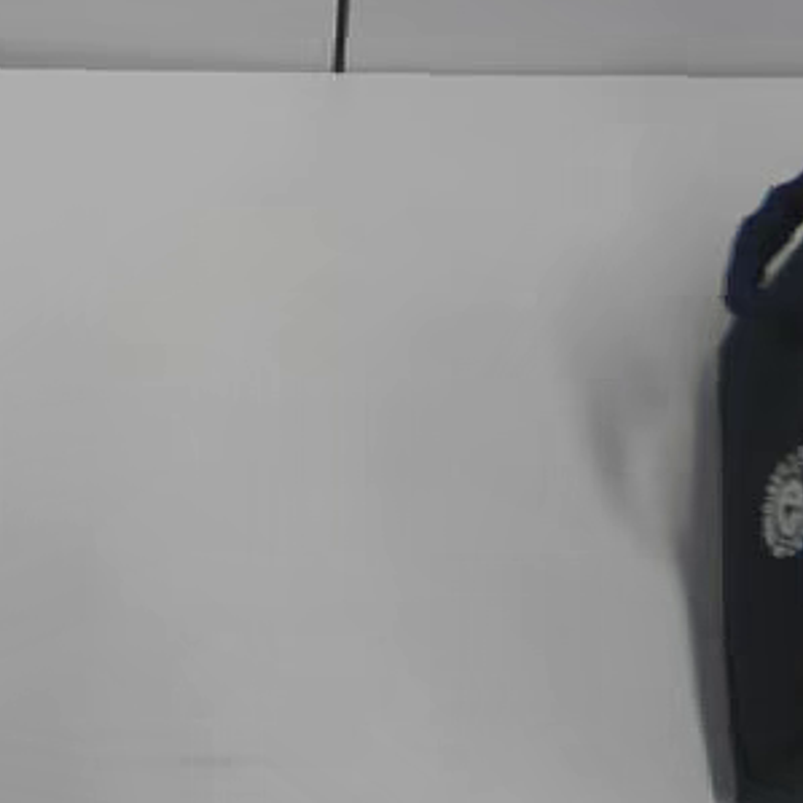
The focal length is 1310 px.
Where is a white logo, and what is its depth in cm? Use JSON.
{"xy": [790, 511], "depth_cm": 34.5}
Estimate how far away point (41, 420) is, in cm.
44.3
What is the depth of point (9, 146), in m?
0.54
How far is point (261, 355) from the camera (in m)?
0.47
